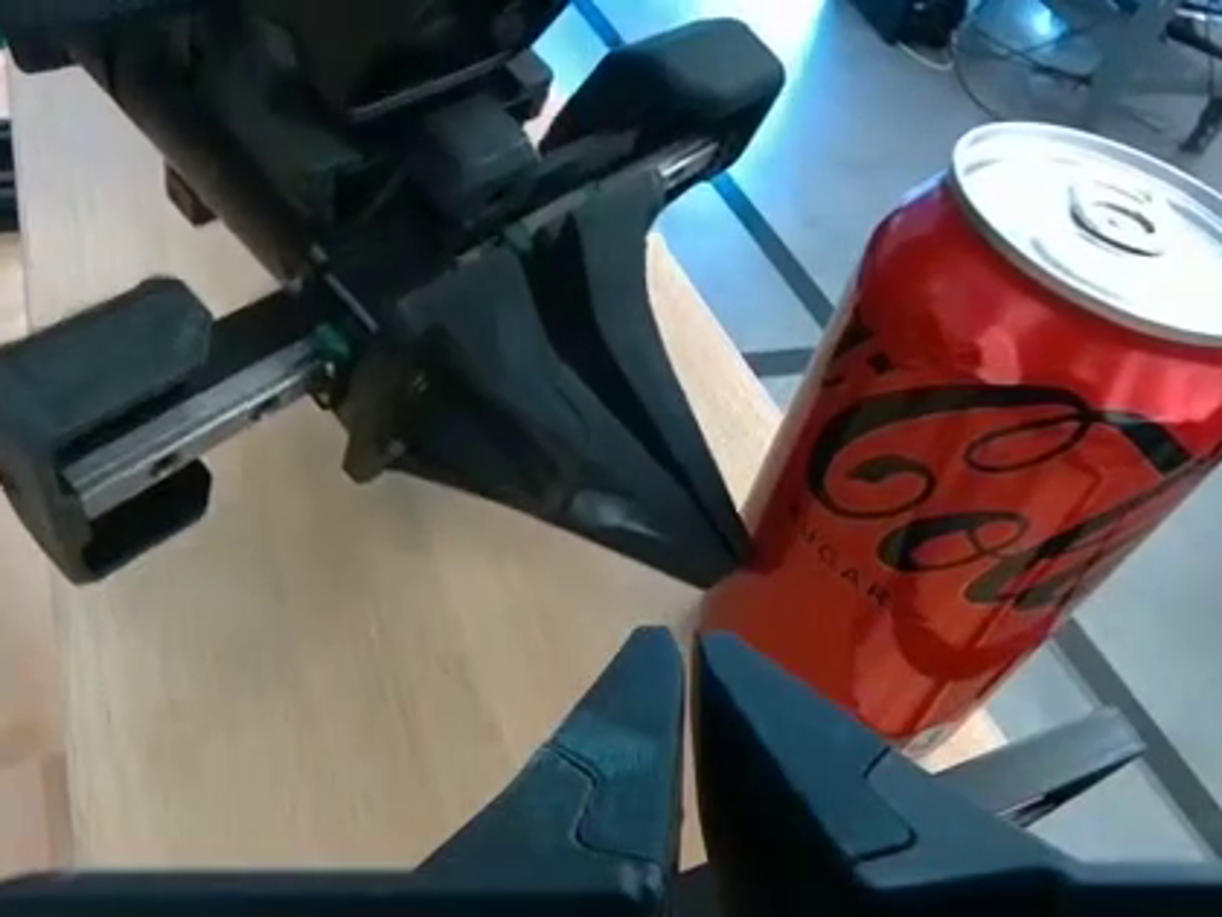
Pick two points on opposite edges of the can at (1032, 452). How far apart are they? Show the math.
Physical span ≈ 5.8 cm
Edge pixels: (829, 332), (1154, 525)
Span in pixels = sqrt((1154 - 829)^2 + (525 - 332)^2) = 378 px
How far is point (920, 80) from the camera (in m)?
2.92
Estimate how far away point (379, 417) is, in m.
0.18
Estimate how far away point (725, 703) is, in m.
0.09
